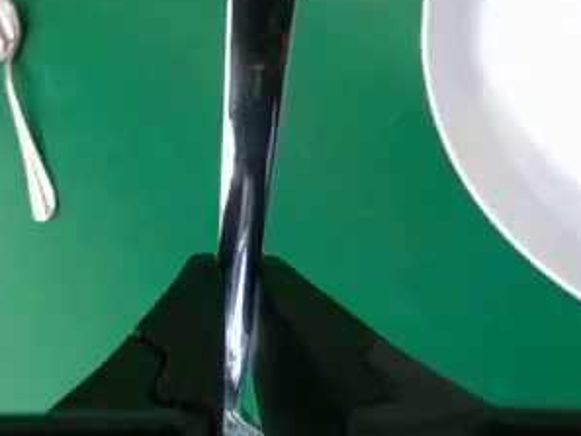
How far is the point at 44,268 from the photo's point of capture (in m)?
0.392

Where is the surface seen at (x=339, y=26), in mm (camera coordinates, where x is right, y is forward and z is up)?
(24, 325, 98)

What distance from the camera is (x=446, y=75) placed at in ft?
0.954

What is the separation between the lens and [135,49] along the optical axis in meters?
0.371

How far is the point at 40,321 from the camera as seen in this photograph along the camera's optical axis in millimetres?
391

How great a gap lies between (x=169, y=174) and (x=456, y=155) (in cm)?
15.7

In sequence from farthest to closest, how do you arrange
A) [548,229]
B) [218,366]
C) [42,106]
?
[42,106] → [548,229] → [218,366]

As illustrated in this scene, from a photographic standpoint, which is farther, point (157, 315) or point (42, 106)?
point (42, 106)

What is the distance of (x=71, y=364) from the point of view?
381 millimetres

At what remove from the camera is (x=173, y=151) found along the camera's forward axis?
0.357 meters

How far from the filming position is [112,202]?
372mm

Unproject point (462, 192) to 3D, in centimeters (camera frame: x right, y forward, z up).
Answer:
(7.6, 30.4, 1.2)

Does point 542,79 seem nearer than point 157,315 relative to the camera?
No

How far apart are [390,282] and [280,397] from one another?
23.9 cm

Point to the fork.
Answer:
[253,108]

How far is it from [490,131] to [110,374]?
0.830ft

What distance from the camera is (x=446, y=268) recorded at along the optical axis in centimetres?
30.5

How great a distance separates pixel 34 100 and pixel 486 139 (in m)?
0.284
